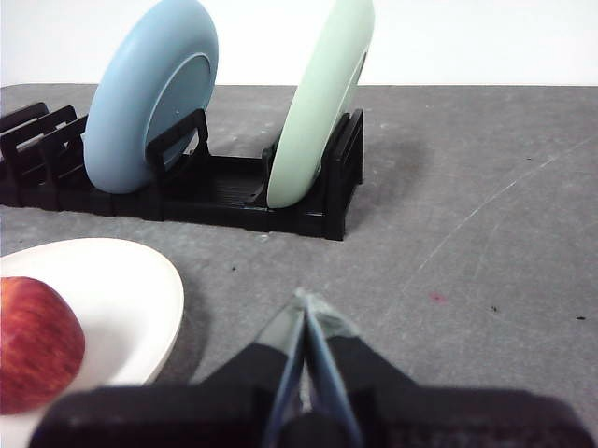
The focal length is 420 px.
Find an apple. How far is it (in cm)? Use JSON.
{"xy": [34, 341], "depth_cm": 21.6}
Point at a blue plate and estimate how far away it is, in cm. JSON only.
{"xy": [149, 99], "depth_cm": 33.7}
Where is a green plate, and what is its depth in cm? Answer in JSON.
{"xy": [321, 99], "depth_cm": 28.2}
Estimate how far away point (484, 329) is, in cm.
27.4
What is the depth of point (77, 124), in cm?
44.4
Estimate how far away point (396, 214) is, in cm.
39.4
